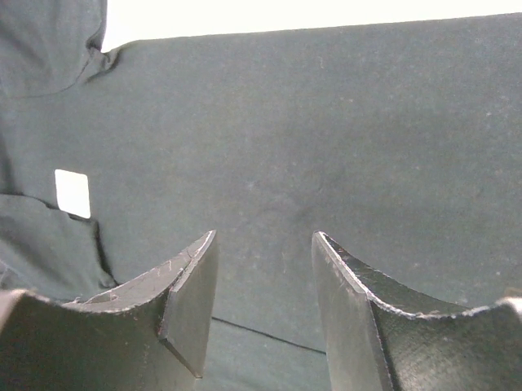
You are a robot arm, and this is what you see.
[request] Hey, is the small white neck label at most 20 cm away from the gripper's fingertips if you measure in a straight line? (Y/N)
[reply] N
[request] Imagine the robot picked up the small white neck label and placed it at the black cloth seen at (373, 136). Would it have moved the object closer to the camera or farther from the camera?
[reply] Closer
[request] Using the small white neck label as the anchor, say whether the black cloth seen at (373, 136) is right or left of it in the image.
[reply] Right
